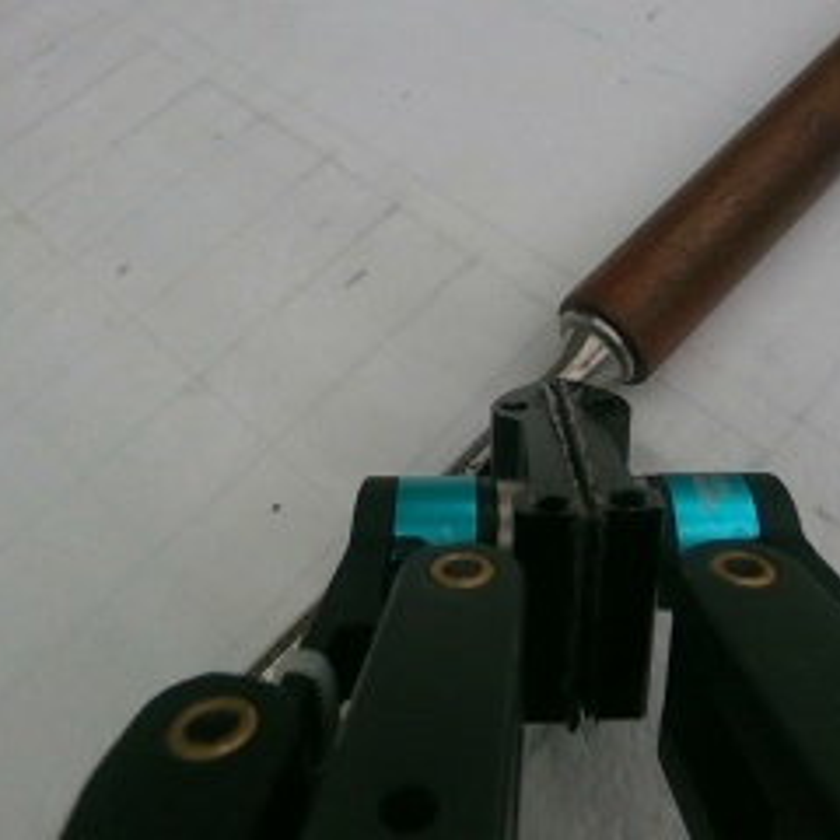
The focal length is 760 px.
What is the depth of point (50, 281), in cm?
14.0
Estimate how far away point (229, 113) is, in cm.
15.8
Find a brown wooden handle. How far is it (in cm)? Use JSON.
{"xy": [659, 285], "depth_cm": 11.6}
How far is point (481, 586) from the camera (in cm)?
6.7
